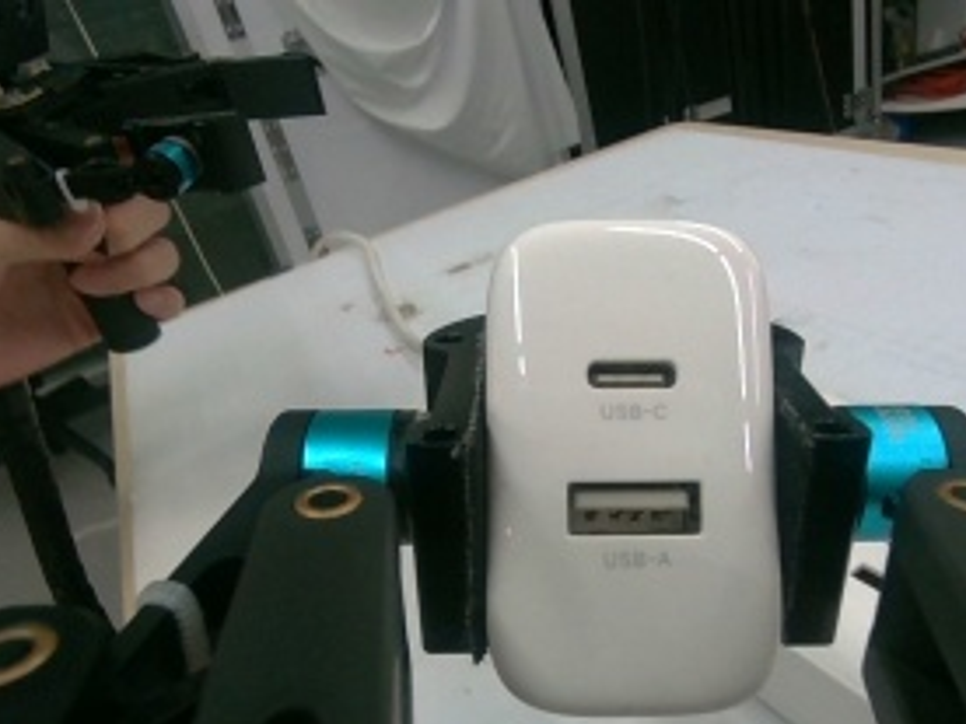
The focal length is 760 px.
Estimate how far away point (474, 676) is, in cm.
21.9
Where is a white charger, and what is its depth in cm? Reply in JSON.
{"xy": [635, 603], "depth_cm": 9.1}
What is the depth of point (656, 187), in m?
0.575
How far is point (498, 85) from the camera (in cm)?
173.8
